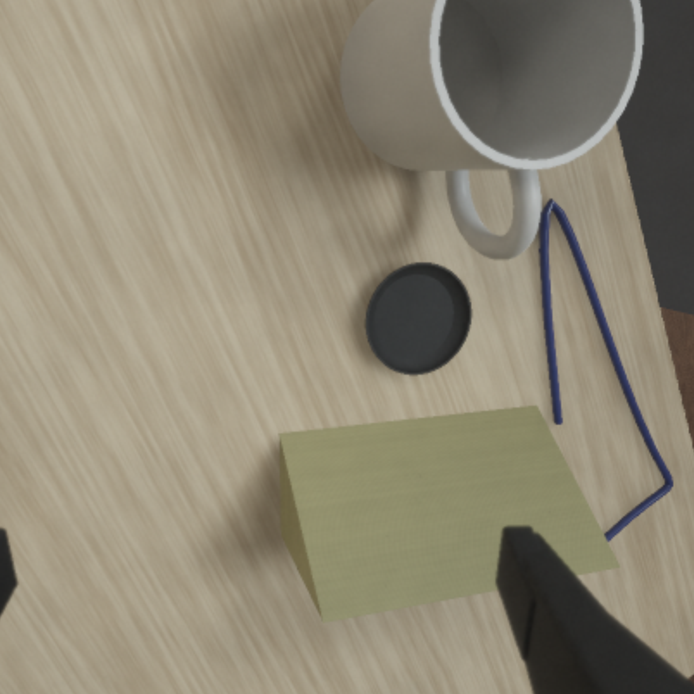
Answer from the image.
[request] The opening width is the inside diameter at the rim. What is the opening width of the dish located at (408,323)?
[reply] approx. 0.05m
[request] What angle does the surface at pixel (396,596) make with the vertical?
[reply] approx. 37 degrees
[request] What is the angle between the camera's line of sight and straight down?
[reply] approx. 24 degrees
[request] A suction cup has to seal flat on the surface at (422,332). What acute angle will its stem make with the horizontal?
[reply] approx. 90 degrees
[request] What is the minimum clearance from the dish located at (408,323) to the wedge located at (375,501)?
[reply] approx. 0.03m
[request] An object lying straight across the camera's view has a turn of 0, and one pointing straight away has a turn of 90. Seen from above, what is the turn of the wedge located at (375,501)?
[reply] approx. 0 degrees
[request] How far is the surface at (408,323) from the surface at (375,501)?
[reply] approx. 0.08m
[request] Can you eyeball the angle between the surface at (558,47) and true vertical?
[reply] approx. 0 degrees
